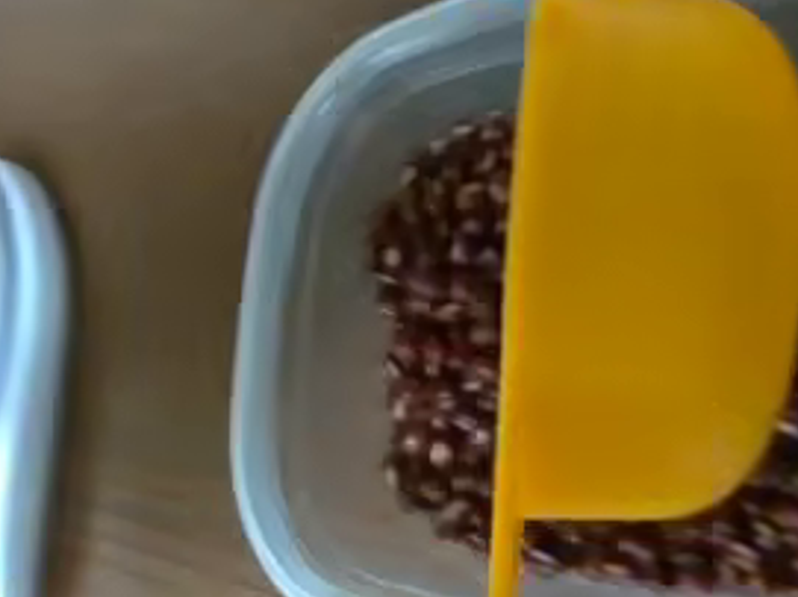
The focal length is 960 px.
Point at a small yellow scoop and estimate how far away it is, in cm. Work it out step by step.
Pixel: (658, 248)
Opposite edges: (505, 342), (790, 358)
Span in pixels = sqrt((790 - 505)**2 + (358 - 342)**2) = 285 px
Physical span ~ 3.0 cm
Distance = focal length * physical span / span in pixels = 960 * 3.0 / 285 = 10.1 cm
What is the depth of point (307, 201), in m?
0.196
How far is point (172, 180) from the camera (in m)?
0.353
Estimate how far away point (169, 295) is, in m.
0.344
